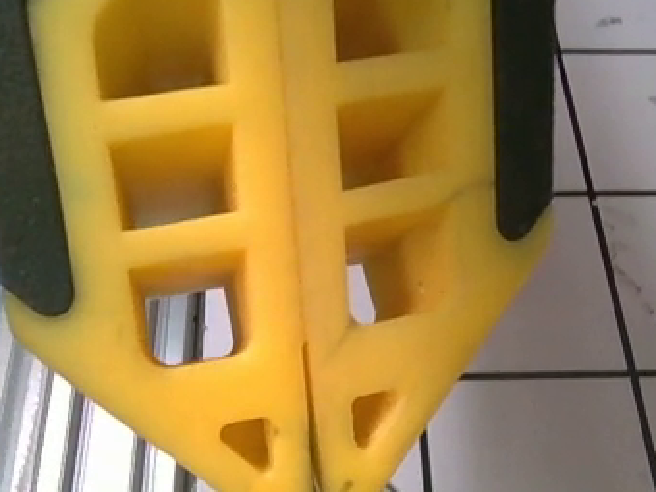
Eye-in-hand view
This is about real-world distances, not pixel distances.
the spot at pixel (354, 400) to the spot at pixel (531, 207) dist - 1.0 in
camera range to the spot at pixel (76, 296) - 2.6 in
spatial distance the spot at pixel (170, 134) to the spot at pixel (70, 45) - 0.4 in
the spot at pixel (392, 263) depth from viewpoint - 3.4 in
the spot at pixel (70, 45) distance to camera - 2.4 in
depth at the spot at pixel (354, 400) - 2.9 in
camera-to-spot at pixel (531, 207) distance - 2.9 in
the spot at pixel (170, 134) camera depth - 2.5 in
